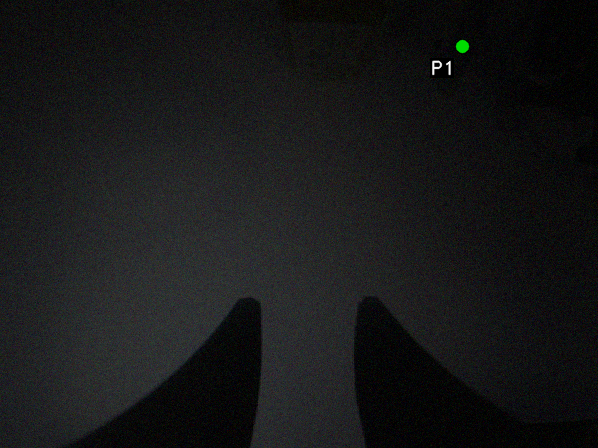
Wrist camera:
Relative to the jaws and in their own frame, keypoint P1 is 12.1cm to the right, 6.2cm up and 27.3cm forward.
